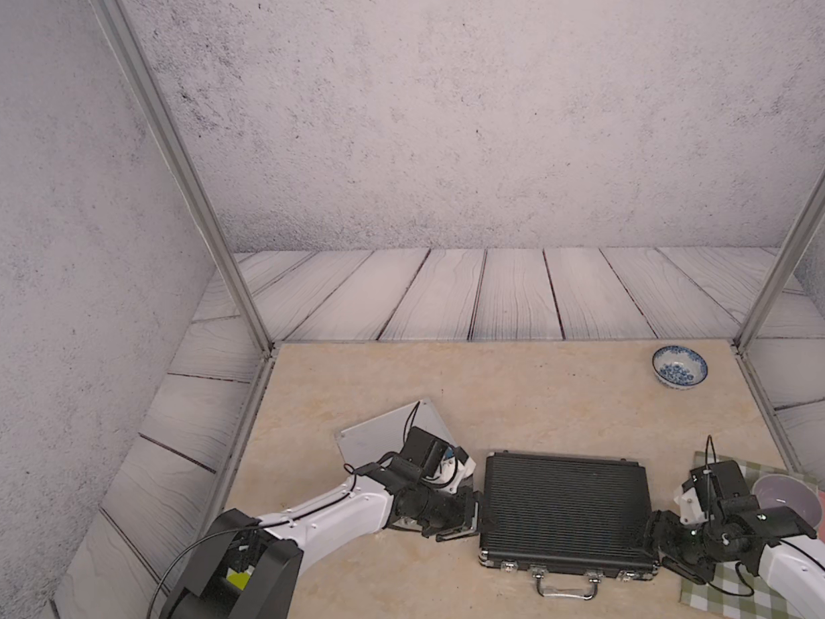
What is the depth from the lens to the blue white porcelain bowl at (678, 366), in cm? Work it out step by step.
Physical size ~ 12.0 cm
Edge pixels: (654, 354), (703, 379)
Size in the image = sqrt((703 - 654)**2 + (379 - 354)**2) = 55 px
Focal length ~ 510 px
Depth = focal length * physical size / size in the image = 510 * 12.0 / 55 = 111.3 cm
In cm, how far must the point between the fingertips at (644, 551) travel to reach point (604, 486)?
13.4
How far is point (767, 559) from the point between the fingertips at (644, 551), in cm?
28.5
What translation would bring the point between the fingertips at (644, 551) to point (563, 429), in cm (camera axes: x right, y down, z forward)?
-9.1, -17.6, 24.5
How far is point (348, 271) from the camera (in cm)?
111.8
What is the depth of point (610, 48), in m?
0.80
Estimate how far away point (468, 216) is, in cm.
102.4
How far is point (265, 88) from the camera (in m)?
0.84
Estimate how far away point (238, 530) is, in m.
0.47
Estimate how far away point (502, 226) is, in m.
1.04
